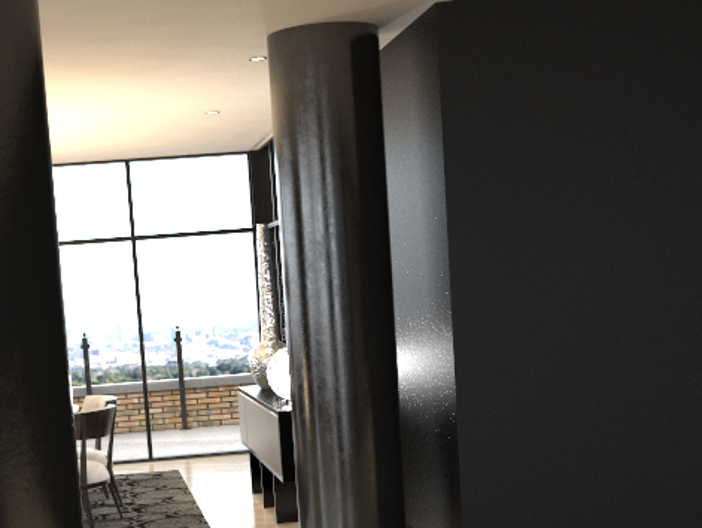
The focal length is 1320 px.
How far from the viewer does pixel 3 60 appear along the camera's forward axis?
2.95 meters

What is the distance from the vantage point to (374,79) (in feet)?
21.8

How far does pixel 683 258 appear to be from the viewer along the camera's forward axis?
238 inches

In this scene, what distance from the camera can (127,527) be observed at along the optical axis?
837cm

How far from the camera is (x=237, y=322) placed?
1206 centimetres

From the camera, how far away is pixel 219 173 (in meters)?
12.1

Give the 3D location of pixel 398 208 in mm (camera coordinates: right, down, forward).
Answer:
(247, -287, 7162)

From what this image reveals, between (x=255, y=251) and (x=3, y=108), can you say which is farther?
(x=255, y=251)

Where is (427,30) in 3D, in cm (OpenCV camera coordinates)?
(34, -107, 643)

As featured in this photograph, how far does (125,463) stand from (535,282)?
659 centimetres

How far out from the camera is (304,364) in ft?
21.5

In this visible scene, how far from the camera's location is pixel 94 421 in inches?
330

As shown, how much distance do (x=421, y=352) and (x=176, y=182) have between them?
5.62 meters

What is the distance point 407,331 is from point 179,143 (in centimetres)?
451

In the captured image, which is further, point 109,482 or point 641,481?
point 109,482

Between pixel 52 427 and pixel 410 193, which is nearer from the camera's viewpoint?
pixel 52 427

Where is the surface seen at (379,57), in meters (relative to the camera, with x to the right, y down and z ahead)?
(0.13, -1.00, 6.71)

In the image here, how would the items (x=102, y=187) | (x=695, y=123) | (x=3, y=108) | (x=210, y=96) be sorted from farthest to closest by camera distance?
(x=102, y=187), (x=210, y=96), (x=695, y=123), (x=3, y=108)

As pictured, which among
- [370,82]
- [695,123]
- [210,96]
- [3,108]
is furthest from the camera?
[210,96]

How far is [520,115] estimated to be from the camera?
6190 mm

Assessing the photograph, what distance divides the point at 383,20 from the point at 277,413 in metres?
2.49

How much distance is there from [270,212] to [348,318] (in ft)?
17.9

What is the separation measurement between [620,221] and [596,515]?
52.6 inches
